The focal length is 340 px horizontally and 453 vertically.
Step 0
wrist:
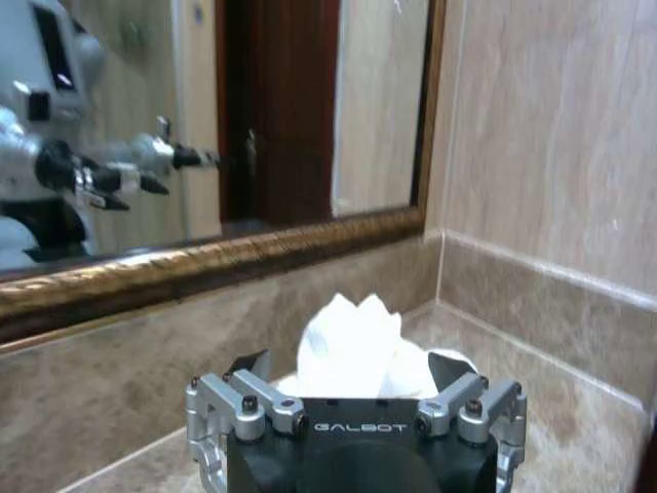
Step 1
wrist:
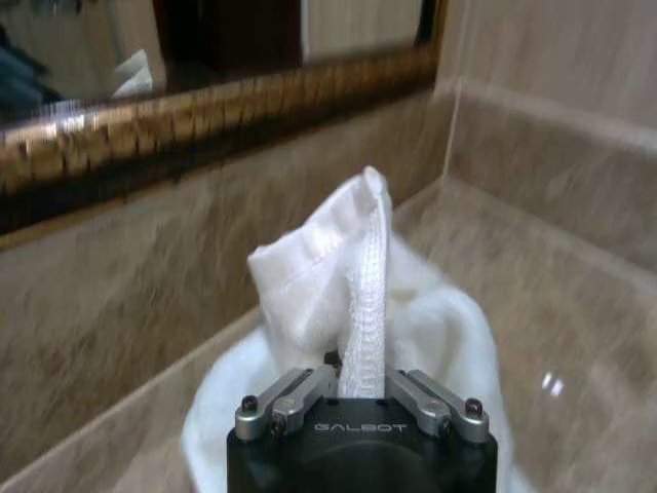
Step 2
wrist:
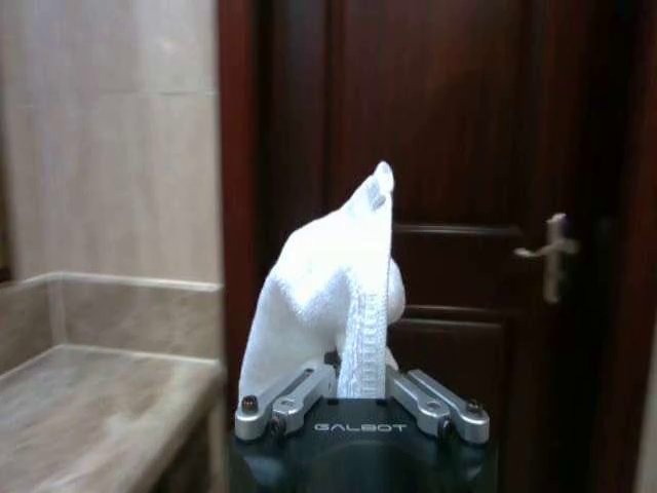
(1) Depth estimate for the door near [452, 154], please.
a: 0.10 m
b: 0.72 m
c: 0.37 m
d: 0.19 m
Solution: b
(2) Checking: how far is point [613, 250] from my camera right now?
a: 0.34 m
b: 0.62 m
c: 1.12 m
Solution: b
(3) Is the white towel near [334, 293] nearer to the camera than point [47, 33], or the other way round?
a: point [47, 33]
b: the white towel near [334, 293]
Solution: b
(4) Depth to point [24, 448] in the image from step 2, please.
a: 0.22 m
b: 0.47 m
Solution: b
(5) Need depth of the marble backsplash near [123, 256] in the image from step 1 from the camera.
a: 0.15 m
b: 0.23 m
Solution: b
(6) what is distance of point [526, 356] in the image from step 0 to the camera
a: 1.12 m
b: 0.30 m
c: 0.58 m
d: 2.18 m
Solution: c
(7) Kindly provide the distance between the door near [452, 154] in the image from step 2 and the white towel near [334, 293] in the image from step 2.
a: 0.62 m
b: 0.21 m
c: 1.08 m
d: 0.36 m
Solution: a
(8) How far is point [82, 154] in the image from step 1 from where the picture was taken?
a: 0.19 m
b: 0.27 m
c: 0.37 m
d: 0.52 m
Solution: a
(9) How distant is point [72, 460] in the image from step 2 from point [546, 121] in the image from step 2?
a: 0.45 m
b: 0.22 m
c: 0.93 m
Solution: c
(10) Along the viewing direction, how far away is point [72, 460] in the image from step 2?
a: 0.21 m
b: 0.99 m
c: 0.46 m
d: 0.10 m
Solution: c
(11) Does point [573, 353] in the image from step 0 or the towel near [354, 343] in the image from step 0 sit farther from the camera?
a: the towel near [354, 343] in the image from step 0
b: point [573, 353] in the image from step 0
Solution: b
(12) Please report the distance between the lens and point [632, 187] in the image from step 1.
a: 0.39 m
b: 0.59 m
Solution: a
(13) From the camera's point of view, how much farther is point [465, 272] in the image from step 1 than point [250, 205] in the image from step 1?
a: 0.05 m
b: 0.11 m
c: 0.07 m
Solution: b
